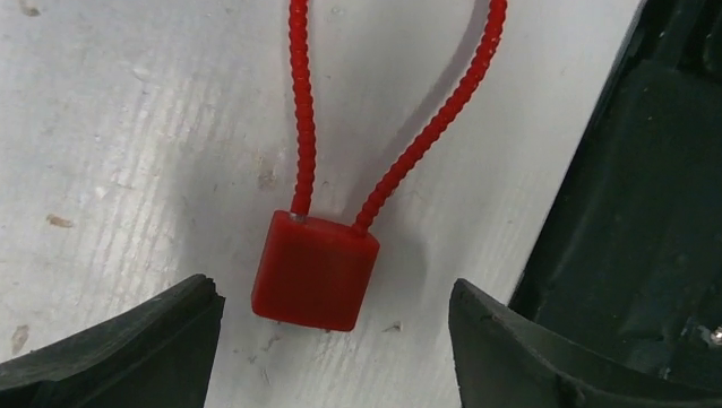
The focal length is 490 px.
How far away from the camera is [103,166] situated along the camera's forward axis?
14.9 centimetres

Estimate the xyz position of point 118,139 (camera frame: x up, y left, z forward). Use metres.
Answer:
(0.020, 0.074, 0.149)

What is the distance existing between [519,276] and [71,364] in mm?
148

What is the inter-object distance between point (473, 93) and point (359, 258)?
66 millimetres

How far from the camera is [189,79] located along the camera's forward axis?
14.9cm

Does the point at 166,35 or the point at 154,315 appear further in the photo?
the point at 166,35

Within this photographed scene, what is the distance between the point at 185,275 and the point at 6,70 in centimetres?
7.9

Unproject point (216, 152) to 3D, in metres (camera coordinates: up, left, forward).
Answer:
(0.016, 0.046, 0.154)

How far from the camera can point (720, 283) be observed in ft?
0.63

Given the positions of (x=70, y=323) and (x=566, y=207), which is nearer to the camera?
(x=70, y=323)

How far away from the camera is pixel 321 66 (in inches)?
6.11

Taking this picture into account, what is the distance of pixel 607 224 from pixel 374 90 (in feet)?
0.32

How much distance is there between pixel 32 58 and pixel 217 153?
5.9cm

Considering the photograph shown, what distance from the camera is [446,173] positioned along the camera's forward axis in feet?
0.55

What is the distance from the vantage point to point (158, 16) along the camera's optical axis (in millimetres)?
145

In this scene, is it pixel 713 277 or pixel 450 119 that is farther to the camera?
pixel 713 277

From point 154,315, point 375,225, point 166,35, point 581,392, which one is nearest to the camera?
point 581,392

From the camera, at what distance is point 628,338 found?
190mm

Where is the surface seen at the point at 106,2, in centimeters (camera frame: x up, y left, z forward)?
(5.8, 7.4, 14.2)

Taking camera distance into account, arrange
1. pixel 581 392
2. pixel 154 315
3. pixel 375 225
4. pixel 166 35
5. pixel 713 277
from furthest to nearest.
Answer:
pixel 713 277 > pixel 375 225 > pixel 166 35 > pixel 154 315 > pixel 581 392

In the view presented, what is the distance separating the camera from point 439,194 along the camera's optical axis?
16.9 centimetres

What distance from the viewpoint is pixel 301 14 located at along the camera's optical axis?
0.15 metres

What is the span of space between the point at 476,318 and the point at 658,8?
13.1cm
